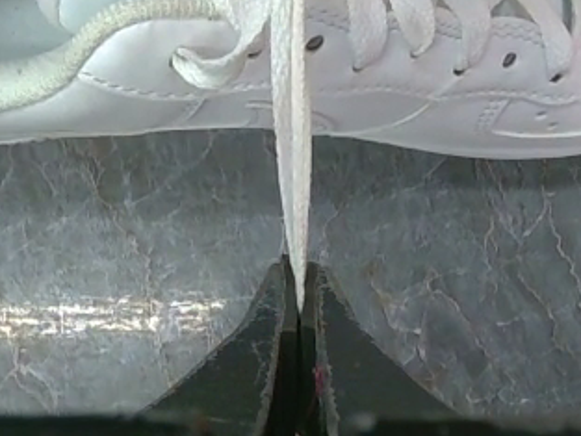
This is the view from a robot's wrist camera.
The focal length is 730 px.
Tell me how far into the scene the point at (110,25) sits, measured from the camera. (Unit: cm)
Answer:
12.7 cm
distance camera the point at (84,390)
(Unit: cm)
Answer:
24.4 cm
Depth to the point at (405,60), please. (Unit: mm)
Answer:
154 mm
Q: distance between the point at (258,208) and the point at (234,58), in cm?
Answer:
10.8 cm
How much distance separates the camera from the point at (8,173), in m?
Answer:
0.239 m
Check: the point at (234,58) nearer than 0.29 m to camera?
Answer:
Yes
